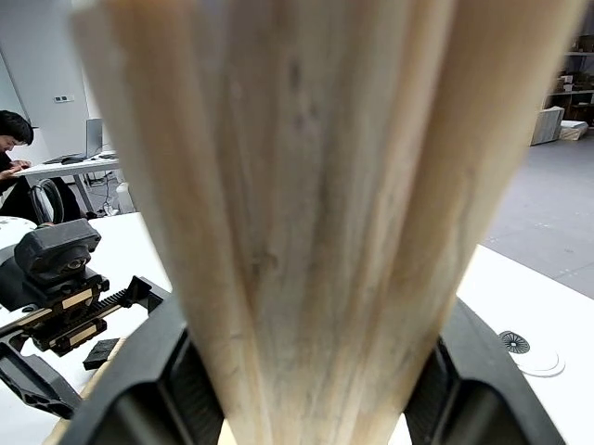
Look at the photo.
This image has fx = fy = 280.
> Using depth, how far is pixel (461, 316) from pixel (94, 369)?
About 0.329 meters
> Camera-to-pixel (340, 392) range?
About 0.062 meters
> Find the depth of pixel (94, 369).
About 0.265 meters
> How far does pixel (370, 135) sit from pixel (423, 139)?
About 0.008 meters
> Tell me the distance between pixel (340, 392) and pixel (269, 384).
About 0.016 meters
